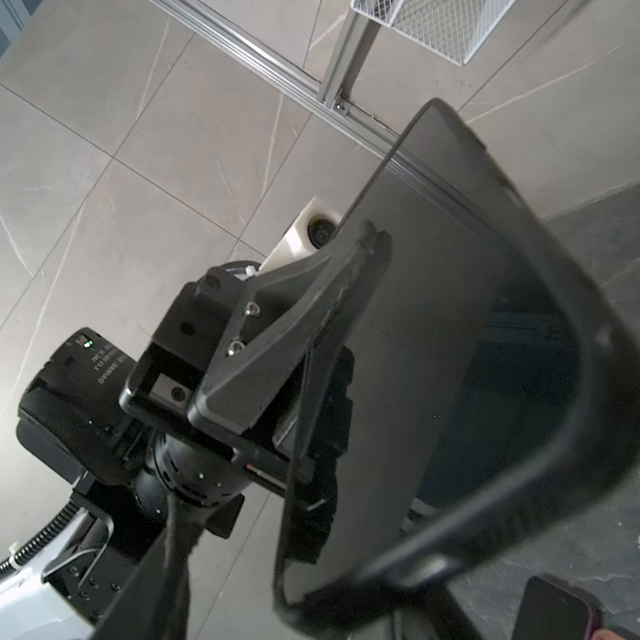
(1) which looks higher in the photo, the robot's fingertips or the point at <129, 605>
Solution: the robot's fingertips
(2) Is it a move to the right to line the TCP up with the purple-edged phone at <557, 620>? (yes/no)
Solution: yes
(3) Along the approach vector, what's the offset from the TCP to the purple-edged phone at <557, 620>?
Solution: approximately 14.8 centimeters
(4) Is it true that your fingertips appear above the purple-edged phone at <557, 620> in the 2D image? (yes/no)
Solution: yes
